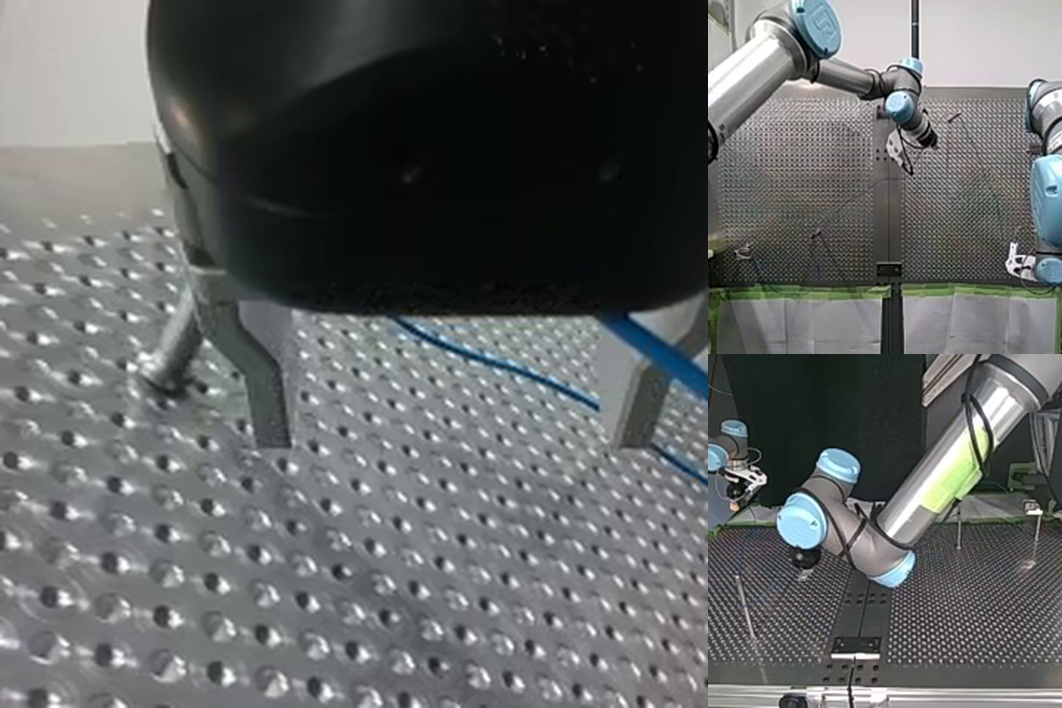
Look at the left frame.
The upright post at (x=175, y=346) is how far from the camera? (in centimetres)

Maybe 29.6 centimetres.

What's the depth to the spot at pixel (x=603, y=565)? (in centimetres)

35.6 centimetres or so.

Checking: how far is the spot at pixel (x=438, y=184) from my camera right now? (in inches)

I'd say 3.2 inches.

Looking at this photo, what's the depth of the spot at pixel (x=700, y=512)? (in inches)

Maybe 17.3 inches.

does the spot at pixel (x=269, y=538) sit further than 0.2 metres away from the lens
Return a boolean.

true

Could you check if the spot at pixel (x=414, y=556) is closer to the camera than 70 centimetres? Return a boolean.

true

